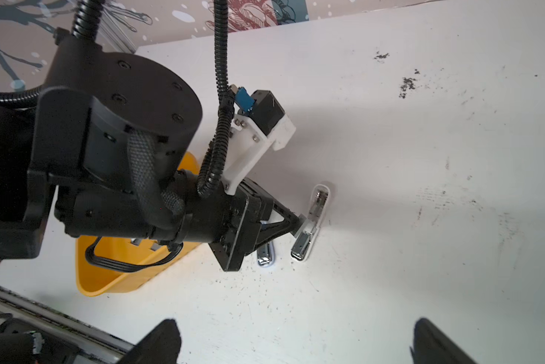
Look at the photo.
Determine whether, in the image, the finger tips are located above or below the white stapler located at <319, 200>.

below

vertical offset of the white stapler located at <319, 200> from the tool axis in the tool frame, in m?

0.110 metres down

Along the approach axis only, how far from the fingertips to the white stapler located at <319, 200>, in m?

approximately 0.289 metres

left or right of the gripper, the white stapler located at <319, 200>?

right

